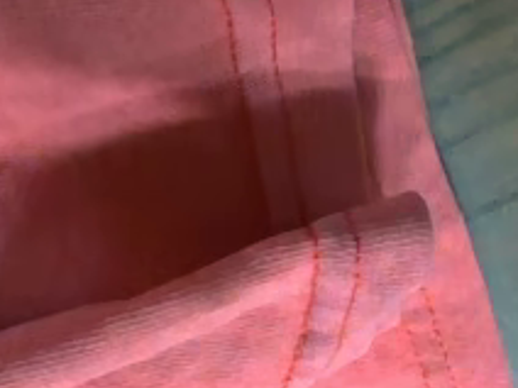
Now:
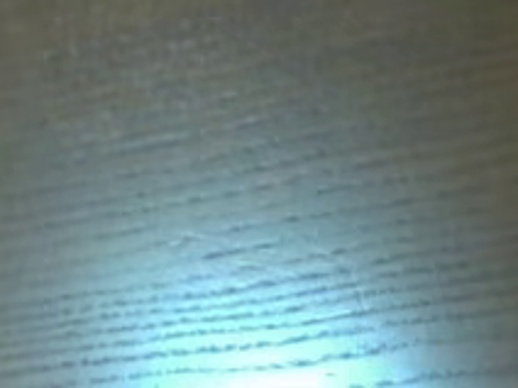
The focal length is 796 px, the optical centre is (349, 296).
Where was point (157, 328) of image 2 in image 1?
out of view
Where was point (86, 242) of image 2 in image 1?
out of view
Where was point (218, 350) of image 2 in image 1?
out of view
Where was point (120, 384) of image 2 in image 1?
out of view
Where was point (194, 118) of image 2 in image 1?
out of view
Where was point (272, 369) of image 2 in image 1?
out of view
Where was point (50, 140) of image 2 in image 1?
out of view
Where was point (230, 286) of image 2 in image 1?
out of view
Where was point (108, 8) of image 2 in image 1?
out of view
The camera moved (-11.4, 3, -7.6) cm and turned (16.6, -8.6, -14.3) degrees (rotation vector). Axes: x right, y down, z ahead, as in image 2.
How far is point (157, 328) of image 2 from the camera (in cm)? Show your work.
In image 1: out of view, so can't triangulate
Estimated depth ~ 23.0 cm
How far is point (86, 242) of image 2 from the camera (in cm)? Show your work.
In image 1: out of view, so can't triangulate
Estimated depth ~ 22.0 cm
